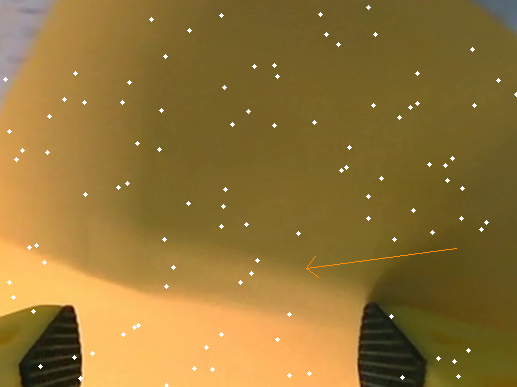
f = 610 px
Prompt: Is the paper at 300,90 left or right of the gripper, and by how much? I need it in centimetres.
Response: 1 cm right

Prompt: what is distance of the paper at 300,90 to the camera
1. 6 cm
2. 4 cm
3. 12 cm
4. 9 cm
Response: 4

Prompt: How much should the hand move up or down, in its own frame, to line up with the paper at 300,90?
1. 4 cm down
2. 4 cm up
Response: 2

